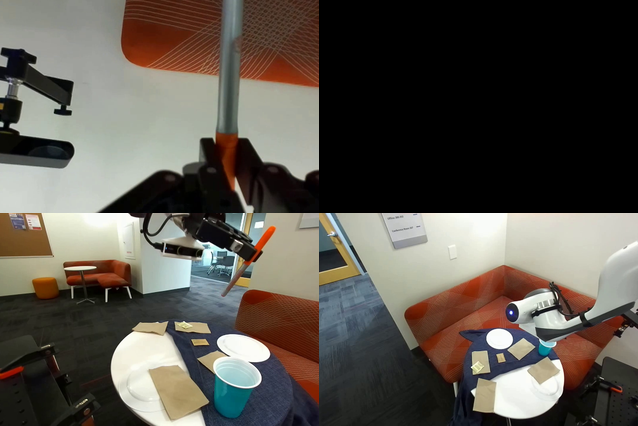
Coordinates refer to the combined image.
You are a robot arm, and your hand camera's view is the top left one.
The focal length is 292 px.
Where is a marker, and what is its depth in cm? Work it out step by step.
Pixel: (229, 83)
Opposite edges: (218, 85), (238, 85)
Size in the image = 238 − 218 = 20 px
Real size ≈ 1.1 cm
Distance from the camera = focal length × real size ÷ size in the image = 292 × 1.1 ÷ 20 = 16.1 cm
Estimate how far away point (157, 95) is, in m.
1.022
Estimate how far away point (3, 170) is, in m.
1.005
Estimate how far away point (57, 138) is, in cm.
101.3
